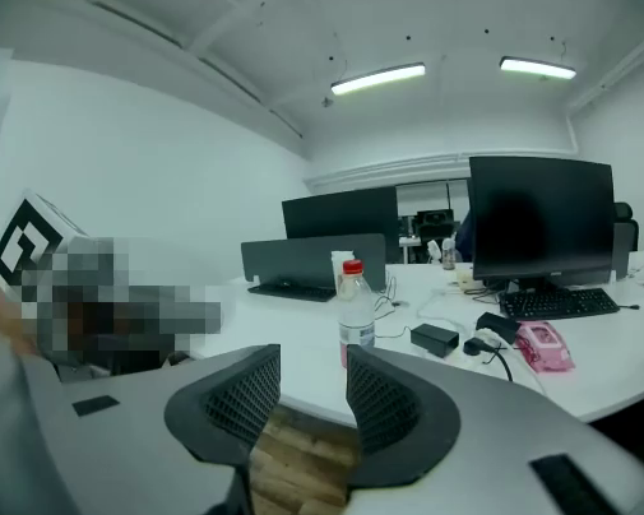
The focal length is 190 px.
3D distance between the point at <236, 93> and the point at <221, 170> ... 1.2 m
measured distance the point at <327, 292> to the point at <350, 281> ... 0.5 m
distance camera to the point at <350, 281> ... 0.3 m
